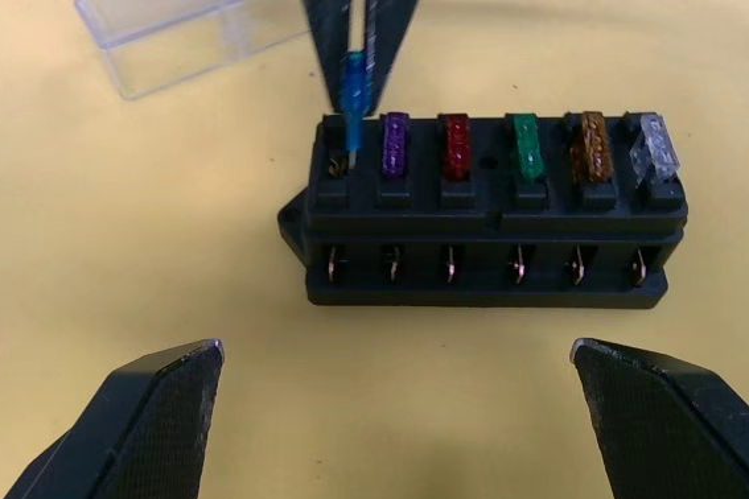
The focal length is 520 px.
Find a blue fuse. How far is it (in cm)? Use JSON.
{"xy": [354, 86], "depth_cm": 11.0}
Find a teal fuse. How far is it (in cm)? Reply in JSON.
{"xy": [527, 144], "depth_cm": 12.3}
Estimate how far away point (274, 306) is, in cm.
14.4
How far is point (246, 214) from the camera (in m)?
0.16
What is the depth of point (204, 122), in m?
0.18
